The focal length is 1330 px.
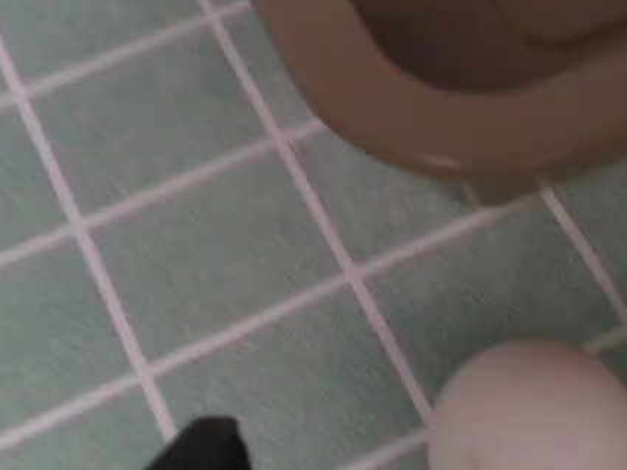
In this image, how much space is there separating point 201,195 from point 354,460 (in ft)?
0.228

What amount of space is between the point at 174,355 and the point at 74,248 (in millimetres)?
34

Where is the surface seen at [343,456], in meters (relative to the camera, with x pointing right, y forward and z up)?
(0.006, 0.268, -0.044)

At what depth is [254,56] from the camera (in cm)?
31.4

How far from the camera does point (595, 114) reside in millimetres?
200

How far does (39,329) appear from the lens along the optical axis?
11.22 inches

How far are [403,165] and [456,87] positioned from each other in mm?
105

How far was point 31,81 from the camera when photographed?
0.314 m

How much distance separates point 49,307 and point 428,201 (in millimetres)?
83

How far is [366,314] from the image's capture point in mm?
281

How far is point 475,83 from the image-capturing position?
0.997ft

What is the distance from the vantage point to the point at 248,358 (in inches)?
10.98

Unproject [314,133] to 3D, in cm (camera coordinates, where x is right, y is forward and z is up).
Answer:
(0.0, 30.3, 2.3)

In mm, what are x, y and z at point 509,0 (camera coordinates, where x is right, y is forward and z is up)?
(47, 314, 56)

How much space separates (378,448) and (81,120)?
4.04 inches

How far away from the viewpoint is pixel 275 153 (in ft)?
0.985

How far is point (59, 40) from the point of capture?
31.9 cm

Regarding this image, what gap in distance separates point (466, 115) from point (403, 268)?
0.088 metres
